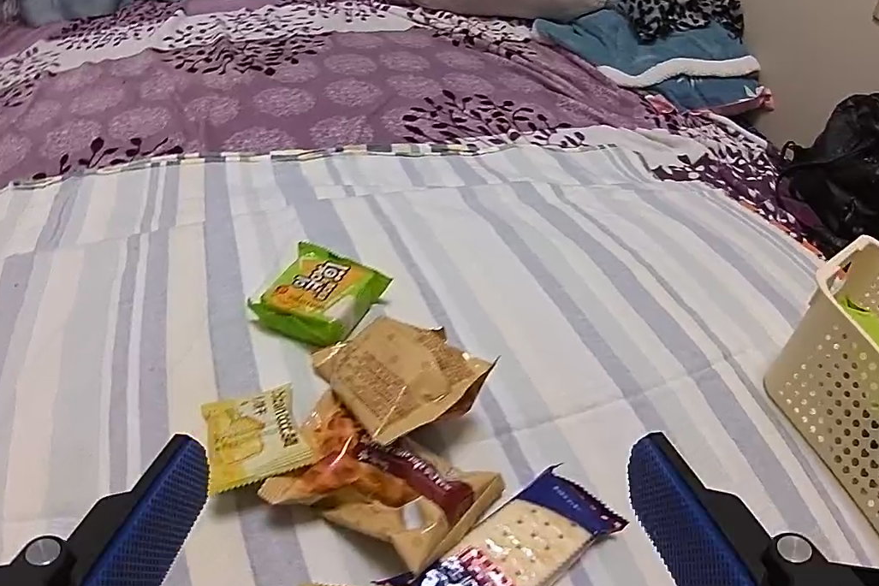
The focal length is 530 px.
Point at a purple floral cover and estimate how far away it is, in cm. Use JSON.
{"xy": [248, 92], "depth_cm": 76.9}
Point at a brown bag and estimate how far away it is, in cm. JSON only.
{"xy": [402, 376], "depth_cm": 25.2}
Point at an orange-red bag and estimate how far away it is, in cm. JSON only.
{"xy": [385, 486], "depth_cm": 24.0}
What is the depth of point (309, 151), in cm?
65.1
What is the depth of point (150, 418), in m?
0.276
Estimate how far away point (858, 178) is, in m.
0.706
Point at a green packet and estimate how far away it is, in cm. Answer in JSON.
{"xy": [318, 287], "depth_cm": 34.2}
